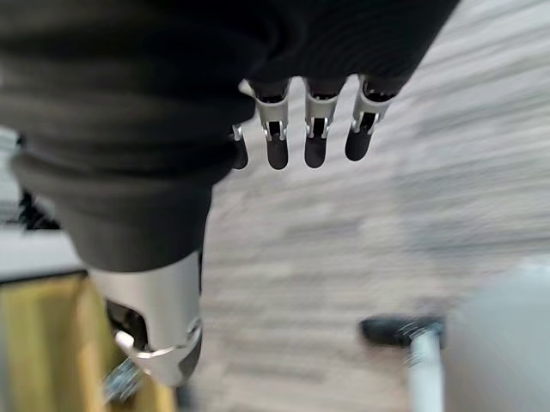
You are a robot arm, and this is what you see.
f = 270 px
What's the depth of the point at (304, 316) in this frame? roughly 0.652 meters
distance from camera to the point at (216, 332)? roughly 0.768 meters
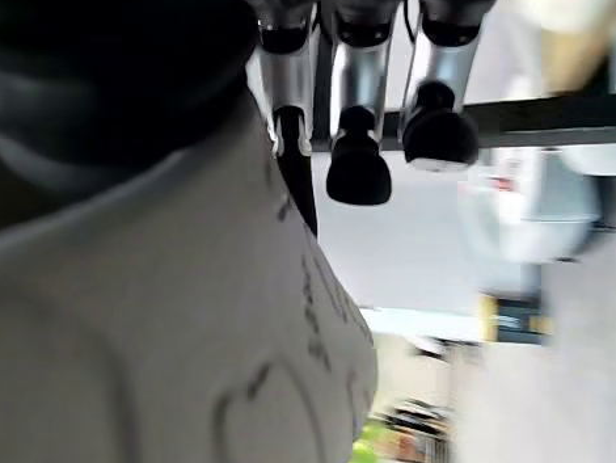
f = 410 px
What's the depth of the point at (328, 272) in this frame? roughly 0.098 meters
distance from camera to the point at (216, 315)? roughly 0.065 meters
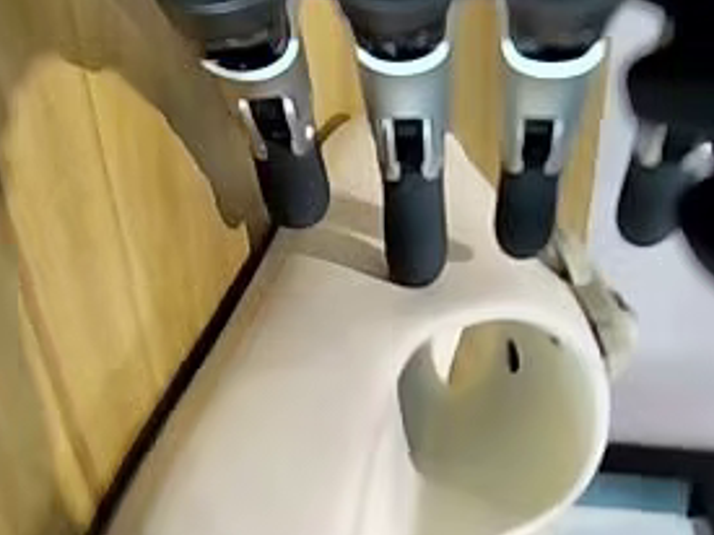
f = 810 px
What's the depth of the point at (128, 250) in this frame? roughly 0.138 meters
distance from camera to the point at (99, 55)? roughly 0.130 meters
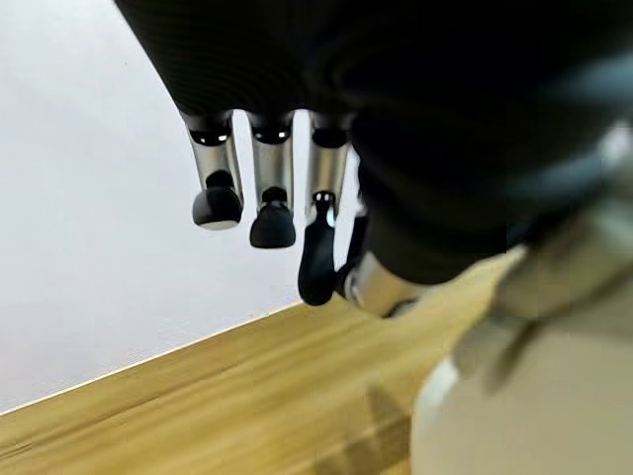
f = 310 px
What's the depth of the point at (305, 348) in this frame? roughly 0.117 meters
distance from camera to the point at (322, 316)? roughly 0.122 meters
